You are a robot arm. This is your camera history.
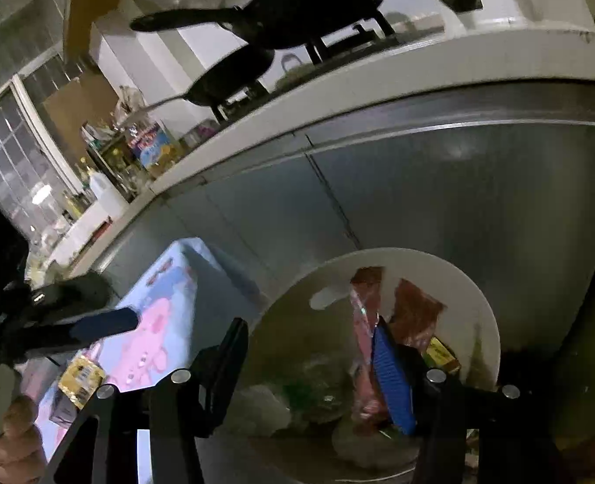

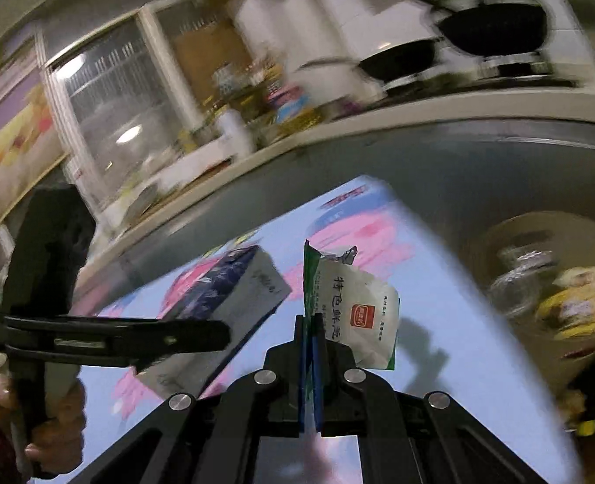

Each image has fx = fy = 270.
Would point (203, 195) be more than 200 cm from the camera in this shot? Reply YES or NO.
NO

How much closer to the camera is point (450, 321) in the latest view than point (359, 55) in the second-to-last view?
9.0 cm

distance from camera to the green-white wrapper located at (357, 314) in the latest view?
13.3 cm

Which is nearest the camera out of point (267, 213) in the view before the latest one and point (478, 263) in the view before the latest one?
point (478, 263) in the view before the latest one

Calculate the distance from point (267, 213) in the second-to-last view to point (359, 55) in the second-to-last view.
35.3 cm

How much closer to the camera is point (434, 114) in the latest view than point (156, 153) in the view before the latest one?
58.6 cm

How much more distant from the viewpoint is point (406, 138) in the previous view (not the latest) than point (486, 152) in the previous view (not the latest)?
5.2 cm

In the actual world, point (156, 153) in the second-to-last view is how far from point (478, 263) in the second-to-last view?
118.9 cm

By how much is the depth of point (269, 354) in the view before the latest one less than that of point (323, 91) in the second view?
100.1 cm

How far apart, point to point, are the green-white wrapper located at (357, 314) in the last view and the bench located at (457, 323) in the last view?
10.7 cm

